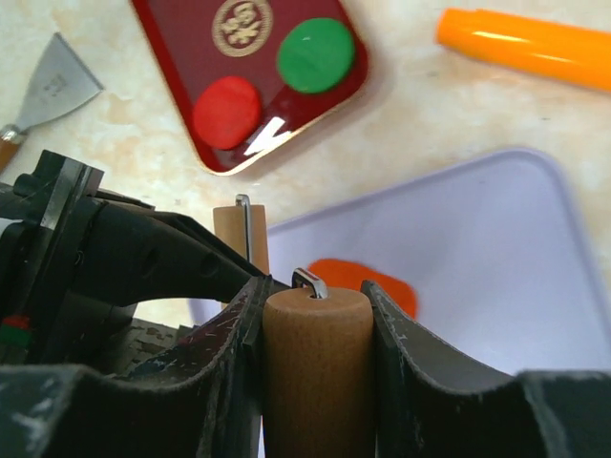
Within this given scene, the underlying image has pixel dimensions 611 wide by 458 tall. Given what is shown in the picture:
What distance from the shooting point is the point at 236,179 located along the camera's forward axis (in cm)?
36.4

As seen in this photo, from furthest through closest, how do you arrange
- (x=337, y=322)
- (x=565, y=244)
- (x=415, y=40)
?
(x=415, y=40) → (x=565, y=244) → (x=337, y=322)

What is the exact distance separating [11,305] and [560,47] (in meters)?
0.311

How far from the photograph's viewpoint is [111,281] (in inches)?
4.15

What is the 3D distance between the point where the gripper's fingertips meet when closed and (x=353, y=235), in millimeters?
180

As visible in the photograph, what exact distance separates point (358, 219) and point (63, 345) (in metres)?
0.240

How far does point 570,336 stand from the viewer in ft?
0.880

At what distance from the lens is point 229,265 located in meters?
0.146

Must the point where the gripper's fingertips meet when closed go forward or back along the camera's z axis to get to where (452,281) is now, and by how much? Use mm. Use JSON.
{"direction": "forward", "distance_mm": 149}

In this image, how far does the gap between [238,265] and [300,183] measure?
19.7cm

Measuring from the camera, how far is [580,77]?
0.845ft

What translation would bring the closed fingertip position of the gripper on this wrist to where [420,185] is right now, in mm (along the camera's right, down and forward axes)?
(82, -54, 159)

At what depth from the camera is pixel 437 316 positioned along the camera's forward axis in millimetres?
300

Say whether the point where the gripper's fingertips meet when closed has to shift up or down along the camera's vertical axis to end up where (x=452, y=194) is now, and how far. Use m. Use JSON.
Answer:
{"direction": "up", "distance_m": 0.047}

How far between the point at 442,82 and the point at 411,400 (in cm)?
28.9

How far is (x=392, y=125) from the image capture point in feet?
1.041

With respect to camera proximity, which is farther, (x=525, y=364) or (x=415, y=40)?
(x=415, y=40)

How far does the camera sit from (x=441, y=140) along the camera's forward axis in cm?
30.4

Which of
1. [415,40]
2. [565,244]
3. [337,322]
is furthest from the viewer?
[415,40]

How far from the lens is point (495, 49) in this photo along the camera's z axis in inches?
10.77

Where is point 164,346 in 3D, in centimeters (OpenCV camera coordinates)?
(-5.6, 4.7, 16.8)

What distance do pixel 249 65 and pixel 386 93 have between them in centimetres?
12.2

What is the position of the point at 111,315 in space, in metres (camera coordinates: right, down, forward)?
(-0.067, 0.030, 0.146)

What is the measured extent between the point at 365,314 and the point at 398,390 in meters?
0.026

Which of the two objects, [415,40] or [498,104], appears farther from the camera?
[415,40]

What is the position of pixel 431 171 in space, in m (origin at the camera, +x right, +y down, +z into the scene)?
(0.095, -0.043, 0.306)
